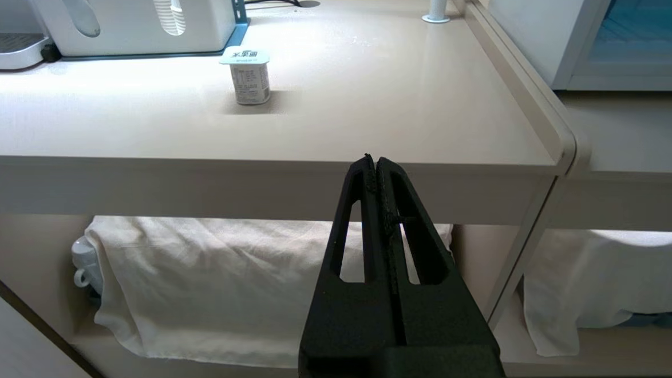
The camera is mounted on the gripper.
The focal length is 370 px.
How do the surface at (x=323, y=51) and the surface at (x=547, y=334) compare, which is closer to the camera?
The surface at (x=323, y=51)

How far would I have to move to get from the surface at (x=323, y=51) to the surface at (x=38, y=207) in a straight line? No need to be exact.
About 47 centimetres

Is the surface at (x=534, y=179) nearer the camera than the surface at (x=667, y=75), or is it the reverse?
The surface at (x=534, y=179)

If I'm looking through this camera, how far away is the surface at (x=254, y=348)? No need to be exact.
About 76 centimetres

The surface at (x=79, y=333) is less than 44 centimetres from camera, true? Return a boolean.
False

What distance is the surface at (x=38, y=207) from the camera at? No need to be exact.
About 48 centimetres

